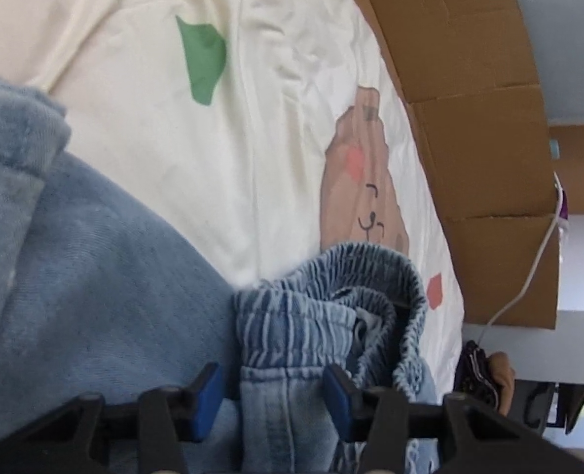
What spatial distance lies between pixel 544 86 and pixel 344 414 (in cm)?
54.3

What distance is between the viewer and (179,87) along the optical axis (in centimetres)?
16.8

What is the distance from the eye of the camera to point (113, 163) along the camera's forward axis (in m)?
0.139

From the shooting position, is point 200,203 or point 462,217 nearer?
point 200,203

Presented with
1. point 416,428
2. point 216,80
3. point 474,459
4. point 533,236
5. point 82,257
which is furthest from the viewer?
point 533,236

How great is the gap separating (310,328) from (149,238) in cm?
8.9

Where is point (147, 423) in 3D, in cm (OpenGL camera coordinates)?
(-3.2, -4.1, -6.9)

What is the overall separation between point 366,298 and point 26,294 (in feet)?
0.639

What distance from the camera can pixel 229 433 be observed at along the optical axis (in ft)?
0.489

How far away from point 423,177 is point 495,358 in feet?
1.232

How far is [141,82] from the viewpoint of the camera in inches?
5.92

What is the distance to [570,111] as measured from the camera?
1.302 feet

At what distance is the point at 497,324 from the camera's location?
23.60 inches

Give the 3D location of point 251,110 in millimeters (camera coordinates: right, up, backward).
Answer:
(-24, 77, -211)

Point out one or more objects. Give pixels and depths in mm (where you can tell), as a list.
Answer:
- elastic waistband [324, 285]: 230 mm
- brown cardboard wall [473, 127]: 475 mm
- cream bedsheet [157, 103]: 157 mm
- brown bear [362, 195]: 312 mm
- white cable [528, 280]

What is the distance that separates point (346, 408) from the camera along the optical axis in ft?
0.306

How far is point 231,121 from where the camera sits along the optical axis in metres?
0.196

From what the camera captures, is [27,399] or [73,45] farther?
[73,45]
